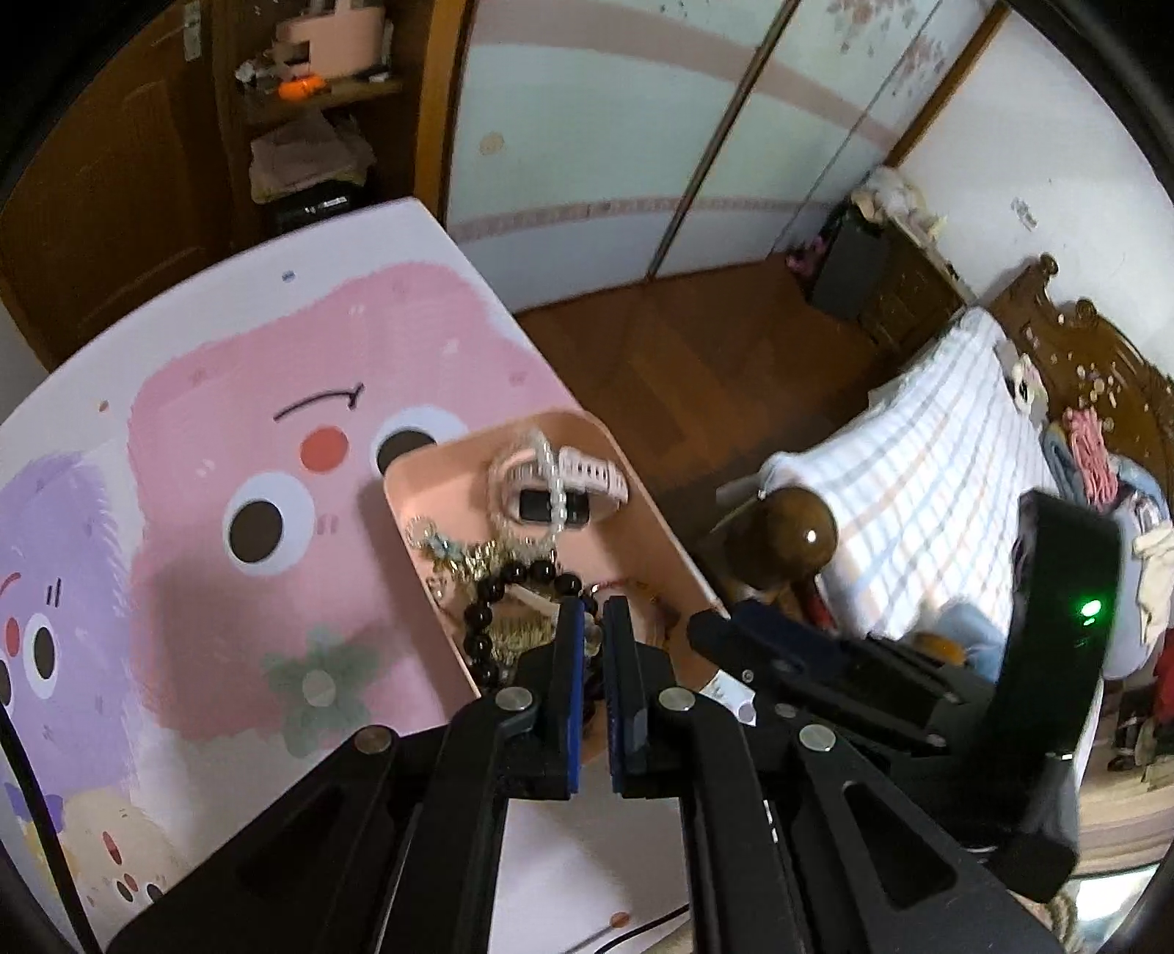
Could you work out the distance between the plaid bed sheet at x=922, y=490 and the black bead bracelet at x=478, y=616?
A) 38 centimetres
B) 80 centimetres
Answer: B
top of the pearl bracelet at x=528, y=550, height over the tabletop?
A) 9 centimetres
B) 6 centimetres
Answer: B
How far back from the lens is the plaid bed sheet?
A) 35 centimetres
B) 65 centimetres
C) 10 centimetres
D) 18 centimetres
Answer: B
